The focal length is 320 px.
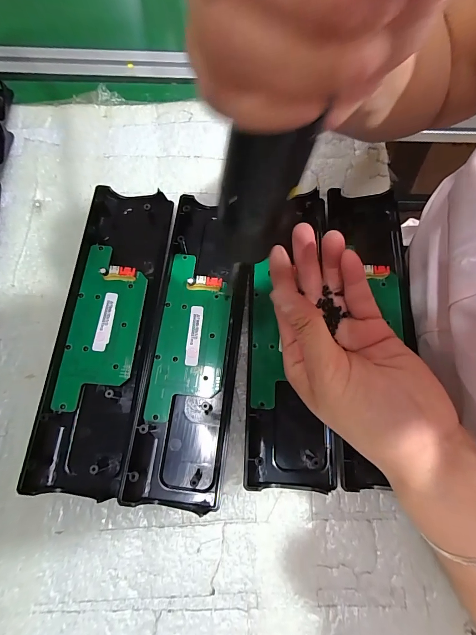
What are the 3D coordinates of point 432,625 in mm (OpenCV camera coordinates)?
(130, 206, 212)

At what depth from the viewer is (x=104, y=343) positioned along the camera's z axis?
253 mm

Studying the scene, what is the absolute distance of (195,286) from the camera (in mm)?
267

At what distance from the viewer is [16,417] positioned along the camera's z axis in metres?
0.25

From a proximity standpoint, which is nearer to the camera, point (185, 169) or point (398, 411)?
point (398, 411)

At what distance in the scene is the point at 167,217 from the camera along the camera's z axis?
29.6 centimetres

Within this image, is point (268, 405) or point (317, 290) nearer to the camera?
point (317, 290)

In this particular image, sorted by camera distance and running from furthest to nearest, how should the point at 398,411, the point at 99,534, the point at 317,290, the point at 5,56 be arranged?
the point at 5,56 > the point at 99,534 > the point at 317,290 > the point at 398,411

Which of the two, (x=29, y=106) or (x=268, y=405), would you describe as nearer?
(x=268, y=405)

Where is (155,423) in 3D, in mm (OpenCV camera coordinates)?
(-62, 80, 238)

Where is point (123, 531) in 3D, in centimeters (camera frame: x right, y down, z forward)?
(-8.1, 15.2, 22.6)

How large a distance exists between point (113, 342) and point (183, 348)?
56mm

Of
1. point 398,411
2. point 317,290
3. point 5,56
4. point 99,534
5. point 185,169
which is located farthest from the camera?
point 5,56

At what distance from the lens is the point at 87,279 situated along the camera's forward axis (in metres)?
0.27

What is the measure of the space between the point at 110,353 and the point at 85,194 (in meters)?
0.16

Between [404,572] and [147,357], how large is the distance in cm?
24.1

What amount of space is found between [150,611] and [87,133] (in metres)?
0.41

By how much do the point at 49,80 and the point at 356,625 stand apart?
0.57 metres

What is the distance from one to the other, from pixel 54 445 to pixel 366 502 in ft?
0.77

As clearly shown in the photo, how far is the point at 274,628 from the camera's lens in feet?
0.69

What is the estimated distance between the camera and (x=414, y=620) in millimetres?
211

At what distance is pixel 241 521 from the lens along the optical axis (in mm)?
230

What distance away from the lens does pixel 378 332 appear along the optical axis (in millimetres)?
194
